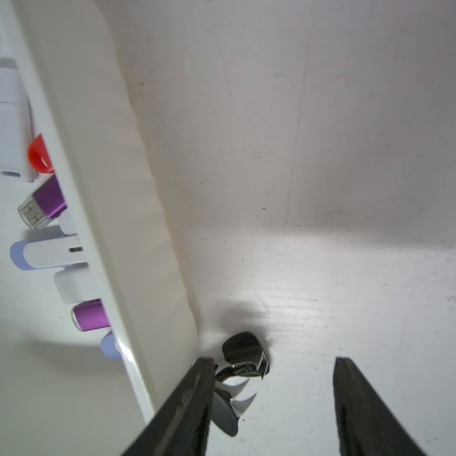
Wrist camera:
In this wrist-cam shot, is the white-and-lilac drive seen at column 47, row 253 right of the fingers? Answer in JSON. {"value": false}
Give the along-axis distance from the fingertip plane to the black swivel drive seen at column 244, row 352. Answer in millimeters. No need to be exact. Answer in JSON. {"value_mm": 45}
Still short of the white-and-lilac drive seen at column 47, row 253 after the jaws advance 100 mm straight ahead? Answer in JSON. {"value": false}
How far across, left or right, is the black swivel drive seen at column 244, row 352 from the jaws (millimeters)? No need to be exact. Answer in JSON. Use signs: + is right. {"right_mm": -13}
